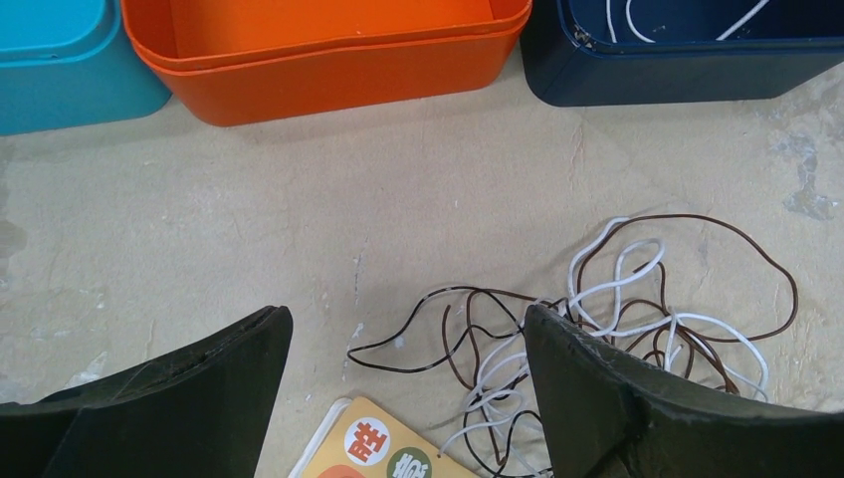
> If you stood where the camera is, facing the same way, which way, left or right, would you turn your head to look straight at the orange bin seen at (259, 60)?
Left.
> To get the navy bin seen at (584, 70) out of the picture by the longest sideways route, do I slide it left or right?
Left.
